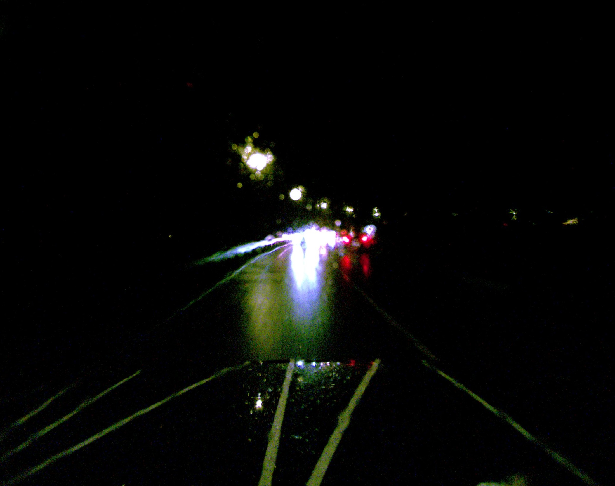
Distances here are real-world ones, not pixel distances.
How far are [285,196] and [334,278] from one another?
1689 inches

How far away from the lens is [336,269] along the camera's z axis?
1053 cm

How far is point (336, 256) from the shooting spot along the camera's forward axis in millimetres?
16066

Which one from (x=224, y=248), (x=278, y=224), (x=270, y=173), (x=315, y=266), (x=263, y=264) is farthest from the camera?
(x=278, y=224)

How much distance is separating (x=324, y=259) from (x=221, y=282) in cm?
681

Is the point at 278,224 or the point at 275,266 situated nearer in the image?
the point at 275,266

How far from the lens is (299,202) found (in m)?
43.5

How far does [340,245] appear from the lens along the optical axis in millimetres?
16375

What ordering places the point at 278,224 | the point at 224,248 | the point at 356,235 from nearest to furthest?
the point at 356,235 → the point at 224,248 → the point at 278,224

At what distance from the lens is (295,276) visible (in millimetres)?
9356

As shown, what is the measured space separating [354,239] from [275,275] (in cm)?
801

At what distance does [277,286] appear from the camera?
299 inches

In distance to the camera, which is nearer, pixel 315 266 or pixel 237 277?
pixel 237 277

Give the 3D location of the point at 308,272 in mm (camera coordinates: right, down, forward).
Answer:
(26, 1143, 9869)

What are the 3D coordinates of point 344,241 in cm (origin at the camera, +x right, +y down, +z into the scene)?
(237, -12, 1627)

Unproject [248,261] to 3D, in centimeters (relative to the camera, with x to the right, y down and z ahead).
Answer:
(-312, 99, 1341)

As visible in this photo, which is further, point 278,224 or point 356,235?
point 278,224

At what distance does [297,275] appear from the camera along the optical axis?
942 cm

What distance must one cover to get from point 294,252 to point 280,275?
9002 mm

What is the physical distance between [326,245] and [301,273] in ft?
48.2

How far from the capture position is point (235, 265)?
11829mm

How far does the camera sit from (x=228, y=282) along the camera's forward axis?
27.3ft

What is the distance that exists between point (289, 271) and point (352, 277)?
8.39 feet
